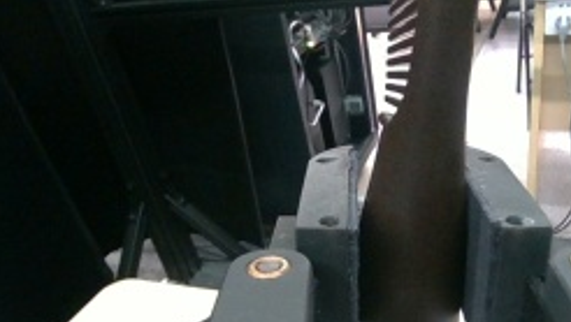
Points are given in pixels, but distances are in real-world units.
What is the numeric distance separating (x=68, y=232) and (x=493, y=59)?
98.39 inches

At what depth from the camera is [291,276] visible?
7.3 cm

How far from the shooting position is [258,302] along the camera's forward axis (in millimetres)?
68

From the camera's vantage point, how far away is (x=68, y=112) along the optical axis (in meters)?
1.314

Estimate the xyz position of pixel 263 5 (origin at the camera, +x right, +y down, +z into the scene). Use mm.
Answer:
(-38, -308, 1050)

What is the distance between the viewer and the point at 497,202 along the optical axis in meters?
0.082

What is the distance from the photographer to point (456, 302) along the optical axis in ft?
0.295

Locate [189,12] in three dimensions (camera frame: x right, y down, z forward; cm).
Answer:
(-19.2, -30.6, 111.7)

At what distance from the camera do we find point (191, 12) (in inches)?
43.90

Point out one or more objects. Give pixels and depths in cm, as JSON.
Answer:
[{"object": "comb", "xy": [421, 133], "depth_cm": 8.8}]

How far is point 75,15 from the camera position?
1215 mm

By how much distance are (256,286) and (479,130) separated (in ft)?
7.309

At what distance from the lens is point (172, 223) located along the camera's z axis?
4.849 feet

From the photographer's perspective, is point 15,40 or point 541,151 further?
point 541,151

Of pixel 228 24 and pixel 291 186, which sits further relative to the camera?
pixel 291 186

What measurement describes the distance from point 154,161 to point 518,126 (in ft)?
4.969

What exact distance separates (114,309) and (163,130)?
0.928 meters

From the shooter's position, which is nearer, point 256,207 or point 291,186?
point 256,207
